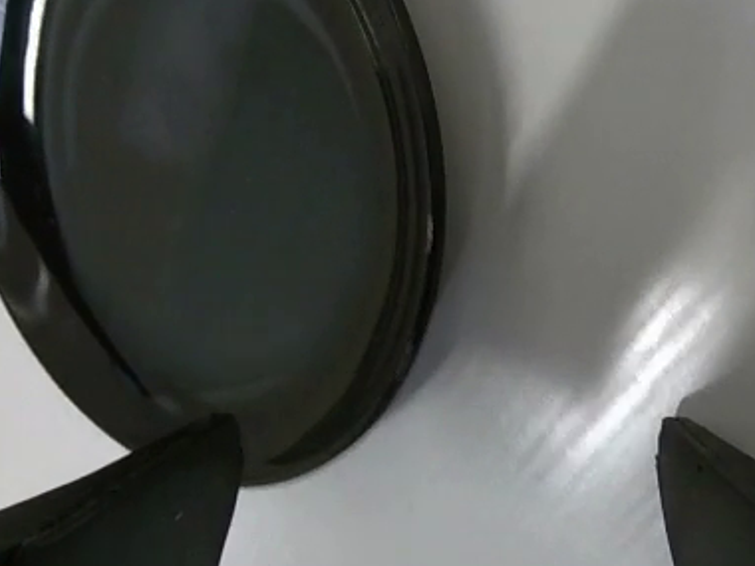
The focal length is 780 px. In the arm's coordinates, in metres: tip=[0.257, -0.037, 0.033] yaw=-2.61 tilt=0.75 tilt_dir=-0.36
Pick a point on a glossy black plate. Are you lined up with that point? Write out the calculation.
Glossy black plate: at (191, 112)
Where the gripper would land if lowered straight down: (494, 403)
Error right in the picture ~ -0.075 m
Error up in the picture ~ 0.058 m
Picture right, in the arm's axes = (cos(yaw), sin(yaw)) = (cos(-2.61), sin(-2.61)) = (-0.862, -0.507)
Picture up, in the arm's axes = (-sin(yaw), cos(yaw)) = (0.507, -0.862)
Move = error right * picture right + error up * picture up = -0.075 * (-0.862, -0.507) + 0.058 * (0.507, -0.862) = (0.094, -0.012) m
Goal = tip + move = (0.257, -0.037) + (0.094, -0.012) = (0.351, -0.049) m
Distance to move = sqrt(0.094**2 + (-0.012)**2) = 0.095 m
Lined up (within 0.02 m)? 0.095 >= 0.02, so no
